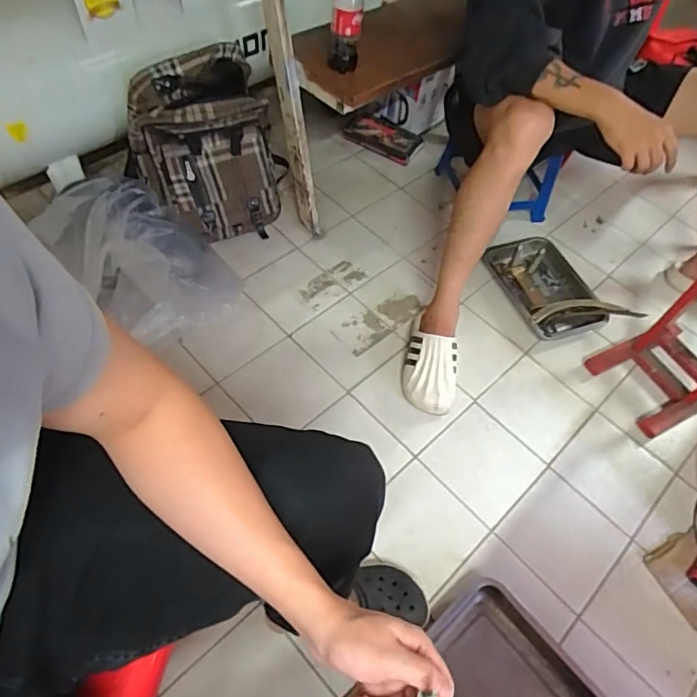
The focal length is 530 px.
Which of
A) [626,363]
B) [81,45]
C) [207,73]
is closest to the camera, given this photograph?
[81,45]

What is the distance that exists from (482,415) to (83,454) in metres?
0.88

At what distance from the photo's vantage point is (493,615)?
914 mm

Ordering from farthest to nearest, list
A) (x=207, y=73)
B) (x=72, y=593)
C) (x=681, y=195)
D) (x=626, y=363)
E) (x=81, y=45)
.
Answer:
(x=681, y=195), (x=626, y=363), (x=207, y=73), (x=81, y=45), (x=72, y=593)

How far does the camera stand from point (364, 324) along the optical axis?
1226mm

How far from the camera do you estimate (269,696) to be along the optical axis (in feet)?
2.69

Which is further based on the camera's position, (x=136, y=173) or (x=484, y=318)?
(x=484, y=318)

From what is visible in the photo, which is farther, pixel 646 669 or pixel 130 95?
pixel 130 95

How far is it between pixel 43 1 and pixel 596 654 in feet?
4.81

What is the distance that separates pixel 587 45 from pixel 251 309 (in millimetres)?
858

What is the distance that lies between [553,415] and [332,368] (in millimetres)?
490

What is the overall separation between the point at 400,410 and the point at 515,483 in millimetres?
268

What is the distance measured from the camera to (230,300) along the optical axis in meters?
1.18

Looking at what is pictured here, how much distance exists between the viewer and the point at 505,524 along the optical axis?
100.6cm

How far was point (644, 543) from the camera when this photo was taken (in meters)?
1.02

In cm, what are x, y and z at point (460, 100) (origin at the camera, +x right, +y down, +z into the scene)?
(25.0, -55.4, 118.5)

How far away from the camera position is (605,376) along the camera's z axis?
1.22 metres

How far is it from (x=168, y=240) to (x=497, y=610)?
0.94 meters

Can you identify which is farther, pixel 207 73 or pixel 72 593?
pixel 207 73

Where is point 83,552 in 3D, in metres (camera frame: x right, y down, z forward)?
(-0.208, 0.160, 0.417)

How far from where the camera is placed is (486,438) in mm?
1109

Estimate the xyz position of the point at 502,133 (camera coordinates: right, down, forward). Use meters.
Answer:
(0.267, -0.372, 0.919)

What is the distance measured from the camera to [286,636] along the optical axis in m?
0.86
